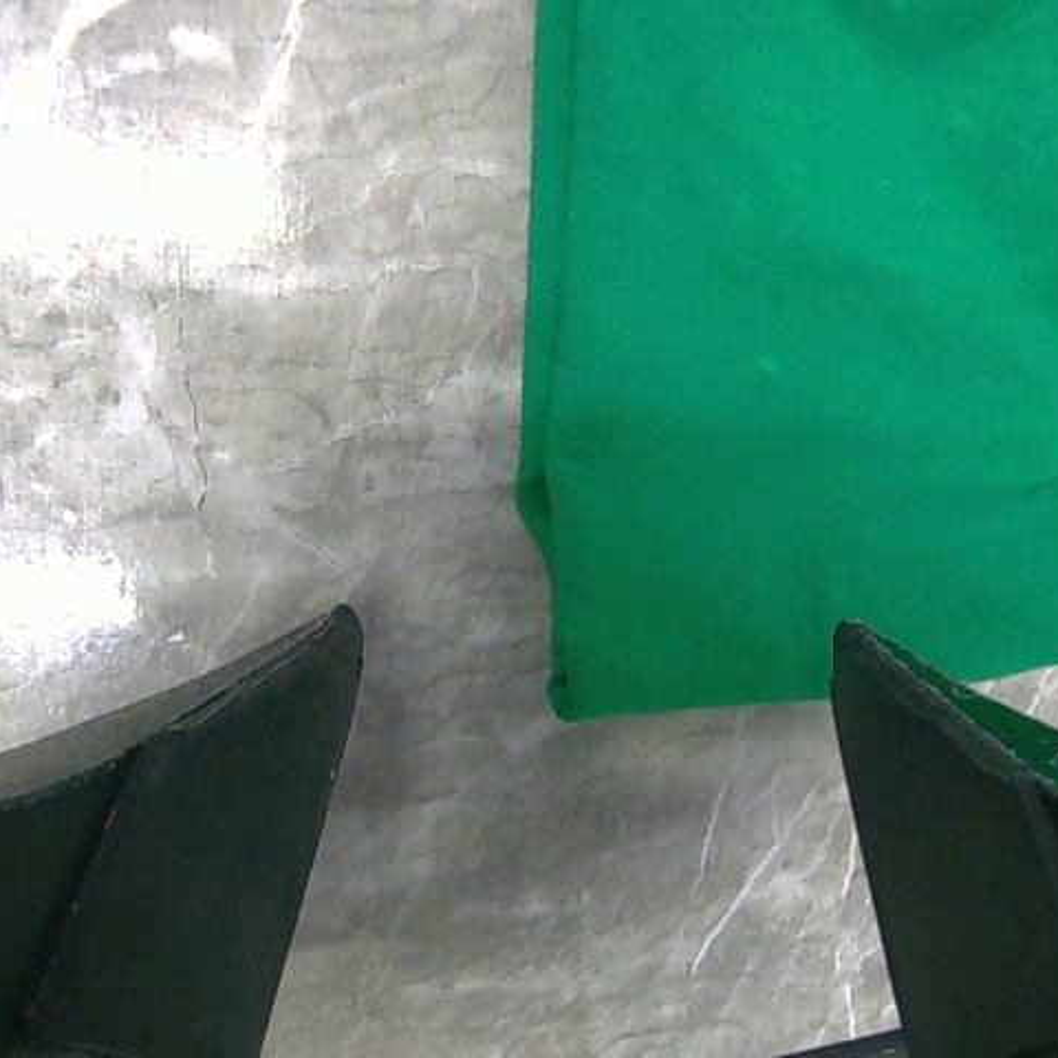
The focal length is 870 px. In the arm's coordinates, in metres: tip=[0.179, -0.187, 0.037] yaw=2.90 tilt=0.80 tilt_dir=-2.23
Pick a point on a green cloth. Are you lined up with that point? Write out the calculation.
Green cloth: pixel (931, 303)
Spot straight below the gripper: (553, 606)
Offset right in the image: about 0.086 m
Offset up in the image: about 0.061 m
Image right, in the arm's axes = (cos(yaw), sin(yaw)) = (cos(2.90), sin(2.90)) = (-0.971, 0.239)
Image up, in the arm's axes = (-sin(yaw), cos(yaw)) = (-0.239, -0.971)
Move = offset right * image right + offset up * image up = 0.086 * (-0.971, 0.239) + 0.061 * (-0.239, -0.971) = (-0.098, -0.039) m
Target = tip + move = (0.179, -0.187) + (-0.098, -0.039) = (0.081, -0.226) m
Length of the move = sqrt((-0.098)^2 + (-0.039)^2) = 0.105 m
Lined up (within 0.02 m)? 0.105 >= 0.02, so no
